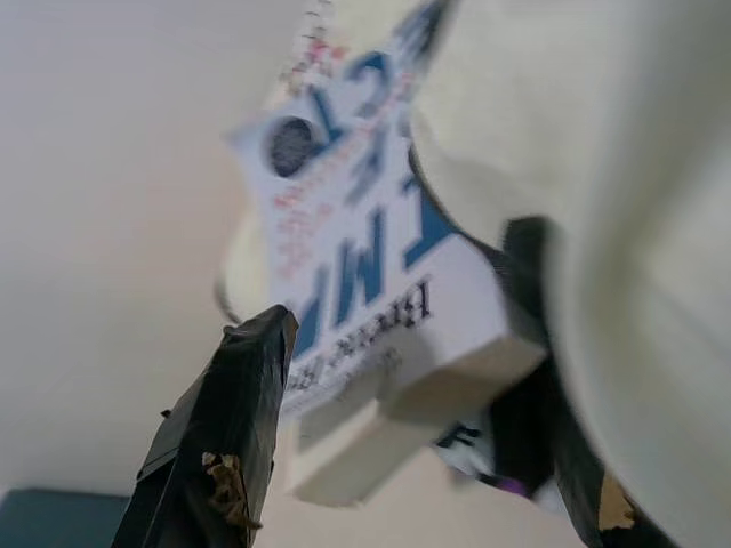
What is the distance between the camera and the spot at (362, 158)? -> 20 cm
What is the direct line distance between the spot at (282, 346) and the spot at (620, 51)? -> 8 cm
Which object lies further away from the lens, the spot at (243, 383) or the spot at (447, 488)? -> the spot at (447, 488)
How far does the spot at (197, 395) lie from the point of view of this shot? -> 7 cm
Depth estimate for the spot at (282, 346), please. -> 10 cm
Does the spot at (442, 290) lie farther from the camera than the spot at (620, 51)? -> yes
Determine the distance from the spot at (442, 290) to the spot at (243, 383). -> 6 cm
